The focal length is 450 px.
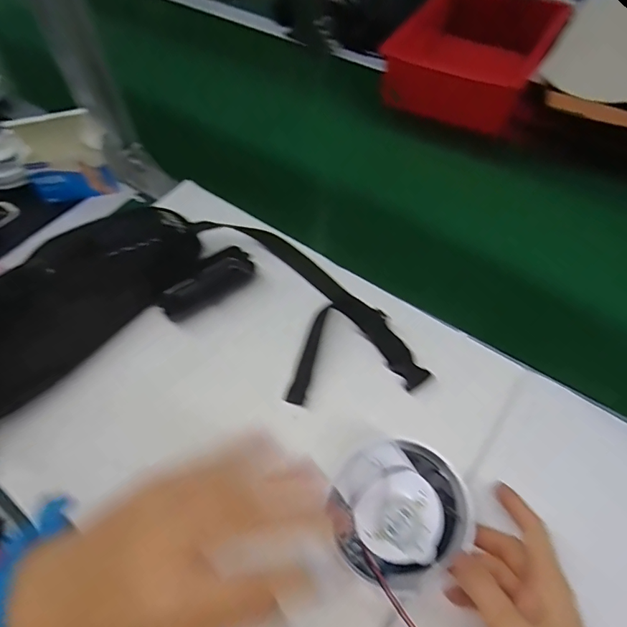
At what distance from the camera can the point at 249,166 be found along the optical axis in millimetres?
1034

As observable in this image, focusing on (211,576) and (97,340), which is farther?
(97,340)

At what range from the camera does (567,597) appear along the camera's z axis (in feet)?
0.91

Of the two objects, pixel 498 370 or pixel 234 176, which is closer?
pixel 498 370

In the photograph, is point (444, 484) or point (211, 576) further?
point (444, 484)

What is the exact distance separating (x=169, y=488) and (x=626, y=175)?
2.664 ft

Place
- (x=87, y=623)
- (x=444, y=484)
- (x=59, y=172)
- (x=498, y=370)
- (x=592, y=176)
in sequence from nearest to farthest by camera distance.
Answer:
1. (x=87, y=623)
2. (x=444, y=484)
3. (x=498, y=370)
4. (x=59, y=172)
5. (x=592, y=176)

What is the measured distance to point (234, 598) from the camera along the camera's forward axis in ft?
0.70

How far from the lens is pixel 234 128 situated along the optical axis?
3.301 feet

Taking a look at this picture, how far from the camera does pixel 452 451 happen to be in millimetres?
409

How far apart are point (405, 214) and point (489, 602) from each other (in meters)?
0.63

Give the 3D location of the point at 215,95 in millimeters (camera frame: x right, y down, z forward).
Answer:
(-212, -472, 982)

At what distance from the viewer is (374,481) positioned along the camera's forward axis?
33.2 cm

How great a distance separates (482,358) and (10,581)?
0.41 metres

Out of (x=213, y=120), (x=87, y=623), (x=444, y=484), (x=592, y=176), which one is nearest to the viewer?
(x=87, y=623)

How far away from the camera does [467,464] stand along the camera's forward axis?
0.40 m

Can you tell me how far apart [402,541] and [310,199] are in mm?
907

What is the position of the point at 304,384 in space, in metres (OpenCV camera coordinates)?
(-0.008, 0.069, 0.438)

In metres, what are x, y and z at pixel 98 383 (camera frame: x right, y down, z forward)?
(-0.215, 0.070, 0.454)

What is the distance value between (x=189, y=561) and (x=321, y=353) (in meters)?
0.26

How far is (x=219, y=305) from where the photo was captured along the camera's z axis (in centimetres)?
50.0

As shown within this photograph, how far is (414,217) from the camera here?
31.41 inches

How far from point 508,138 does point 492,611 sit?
664mm
